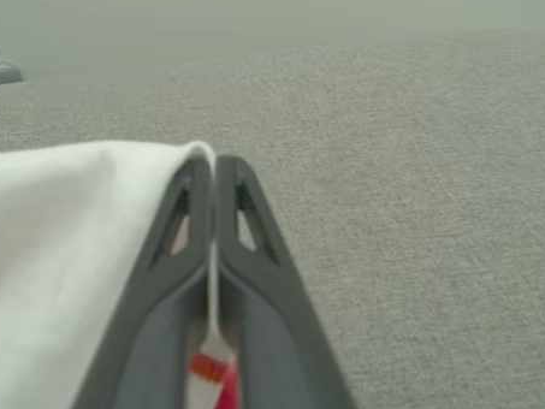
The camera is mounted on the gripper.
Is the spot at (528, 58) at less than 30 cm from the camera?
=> no
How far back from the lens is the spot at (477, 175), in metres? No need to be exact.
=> 0.29 m
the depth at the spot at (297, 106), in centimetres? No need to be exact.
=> 33 cm
